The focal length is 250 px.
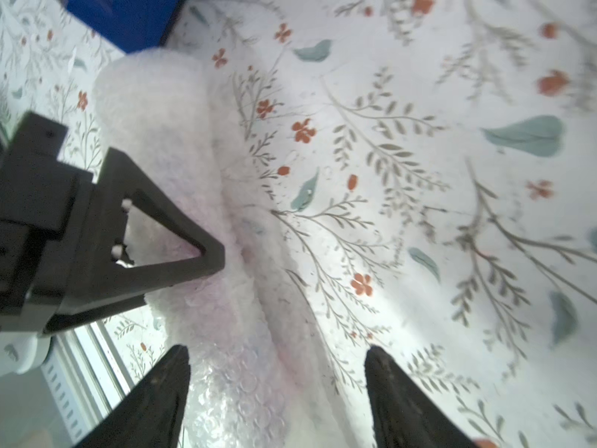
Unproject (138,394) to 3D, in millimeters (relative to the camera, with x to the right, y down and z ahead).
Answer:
(-45, 44, 67)

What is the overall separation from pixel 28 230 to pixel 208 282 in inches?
3.35

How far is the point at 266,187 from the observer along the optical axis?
187 mm

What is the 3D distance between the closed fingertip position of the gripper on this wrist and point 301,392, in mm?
111

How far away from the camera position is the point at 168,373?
7.7 cm

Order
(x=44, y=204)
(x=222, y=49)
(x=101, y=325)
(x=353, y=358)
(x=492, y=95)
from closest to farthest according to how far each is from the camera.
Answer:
(x=44, y=204)
(x=492, y=95)
(x=353, y=358)
(x=222, y=49)
(x=101, y=325)

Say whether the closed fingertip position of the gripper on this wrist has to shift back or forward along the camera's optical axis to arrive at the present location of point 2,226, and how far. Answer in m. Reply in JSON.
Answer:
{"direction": "back", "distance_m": 0.021}

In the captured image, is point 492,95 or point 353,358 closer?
point 492,95

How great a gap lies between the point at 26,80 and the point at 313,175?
0.39m

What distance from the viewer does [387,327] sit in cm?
16.6

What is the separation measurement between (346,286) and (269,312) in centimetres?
6.1

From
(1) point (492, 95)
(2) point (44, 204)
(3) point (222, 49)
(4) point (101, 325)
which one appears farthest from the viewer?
(4) point (101, 325)

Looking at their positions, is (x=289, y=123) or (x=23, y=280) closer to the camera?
(x=23, y=280)

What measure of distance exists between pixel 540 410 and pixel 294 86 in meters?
0.23

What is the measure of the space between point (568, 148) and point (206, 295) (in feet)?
0.67

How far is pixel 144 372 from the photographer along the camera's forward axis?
235 millimetres

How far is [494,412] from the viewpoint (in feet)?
0.50

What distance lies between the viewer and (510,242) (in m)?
0.15

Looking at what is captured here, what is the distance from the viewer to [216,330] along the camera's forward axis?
0.477 feet

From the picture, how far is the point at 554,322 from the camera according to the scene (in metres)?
0.14

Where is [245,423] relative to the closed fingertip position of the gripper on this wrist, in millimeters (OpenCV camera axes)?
(-23, 56, 46)

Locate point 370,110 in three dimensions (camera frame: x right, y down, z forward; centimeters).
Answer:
(4.5, -6.8, 16.3)

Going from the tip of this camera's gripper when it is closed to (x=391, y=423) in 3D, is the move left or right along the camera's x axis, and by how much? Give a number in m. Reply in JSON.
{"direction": "right", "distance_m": 0.036}

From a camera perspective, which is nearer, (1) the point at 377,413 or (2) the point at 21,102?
(1) the point at 377,413

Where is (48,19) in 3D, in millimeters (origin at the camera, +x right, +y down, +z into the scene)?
(-292, -223, 263)

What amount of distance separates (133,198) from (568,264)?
0.718 feet

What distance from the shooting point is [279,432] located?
0.505 feet
